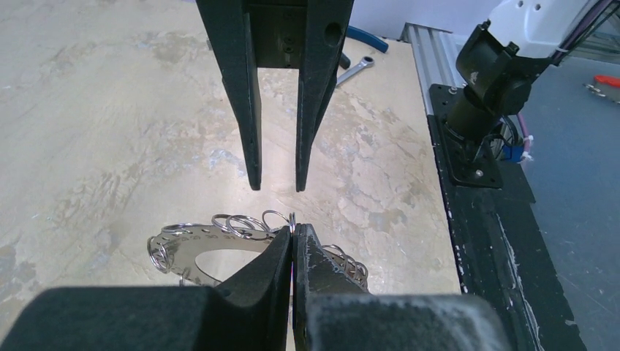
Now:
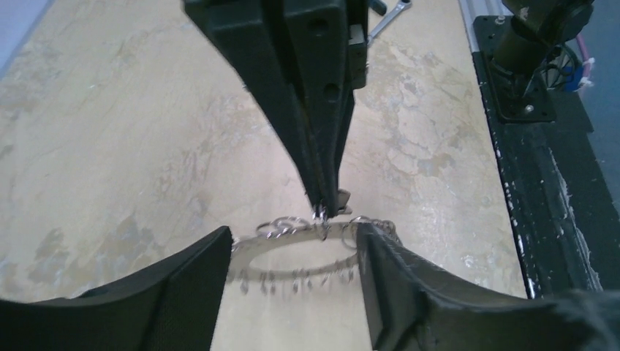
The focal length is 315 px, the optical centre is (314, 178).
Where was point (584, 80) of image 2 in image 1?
[525, 154]
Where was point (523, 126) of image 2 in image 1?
[473, 190]
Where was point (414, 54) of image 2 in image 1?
[373, 108]
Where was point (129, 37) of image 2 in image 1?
[72, 45]
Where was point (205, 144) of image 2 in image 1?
[134, 168]
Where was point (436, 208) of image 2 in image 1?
[384, 266]
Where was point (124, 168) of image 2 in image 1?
[21, 184]
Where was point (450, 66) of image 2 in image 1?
[407, 124]
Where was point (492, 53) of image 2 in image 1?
[445, 117]
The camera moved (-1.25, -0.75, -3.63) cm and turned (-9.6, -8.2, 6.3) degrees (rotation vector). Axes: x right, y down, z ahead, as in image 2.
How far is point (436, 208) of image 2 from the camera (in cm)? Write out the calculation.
Same point in image 1: (384, 266)
Lens distortion: small
Corrected for the turn = (384, 266) rotated by (9.6, 8.2, -6.3) degrees = (437, 203)
Disparity in y = 203 - 208 = -5 px, too small to triangulate
Estimated depth ≈ 35.9 cm
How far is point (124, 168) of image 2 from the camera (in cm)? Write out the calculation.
Same point in image 1: (21, 184)
Lens distortion: small
Corrected for the turn = (21, 184) rotated by (9.6, 8.2, -6.3) degrees = (94, 160)
Disparity in x = 94 - 124 = -30 px
Pixels from centre = 94 - 314 = -220 px
Depth = (focal length * move right - pixels from centre * move ahead) / disparity = (315 * (-1.25) - (-220) * (-3.63)) / (-30) = (-393.75 - 798.6) / (-30) = -1192.35 / (-30) = 39.7 cm
